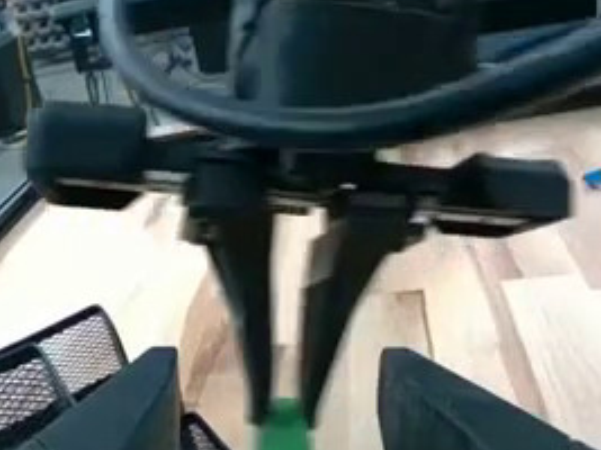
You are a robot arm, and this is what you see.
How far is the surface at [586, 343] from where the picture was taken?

0.363 m.

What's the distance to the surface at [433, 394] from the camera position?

0.089 m.

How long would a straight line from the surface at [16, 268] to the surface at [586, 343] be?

0.414 m.

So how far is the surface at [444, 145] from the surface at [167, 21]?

0.514 m.

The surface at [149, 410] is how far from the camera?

0.081 m.

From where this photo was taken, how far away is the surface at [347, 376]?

0.372 m.

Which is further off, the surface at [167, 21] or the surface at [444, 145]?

The surface at [167, 21].

